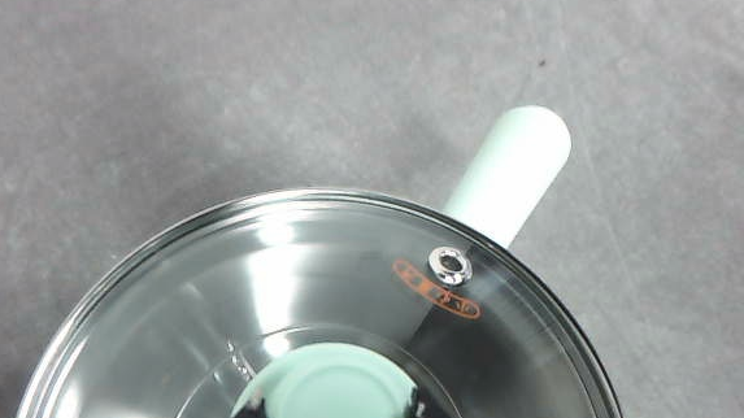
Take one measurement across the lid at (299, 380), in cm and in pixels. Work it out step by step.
Physical size: about 15.2 cm
Opposite edges: (31, 384), (604, 376)
Apparent size = sqrt((604 - 31)^2 + (384 - 376)^2) = 573 px
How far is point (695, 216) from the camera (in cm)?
36.0
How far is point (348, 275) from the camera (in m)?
0.182
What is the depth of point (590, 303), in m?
0.334
